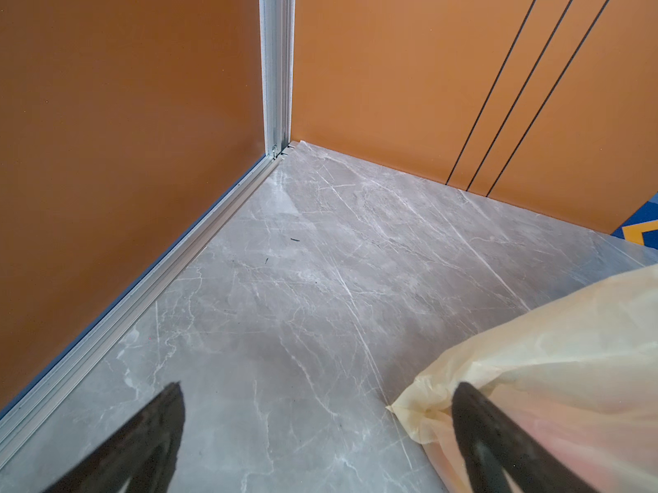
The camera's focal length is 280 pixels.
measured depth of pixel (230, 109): 40.8 cm
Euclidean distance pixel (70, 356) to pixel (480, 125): 58.7 cm
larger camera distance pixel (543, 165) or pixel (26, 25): Pixel (543, 165)
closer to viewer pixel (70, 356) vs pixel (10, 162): Pixel (10, 162)
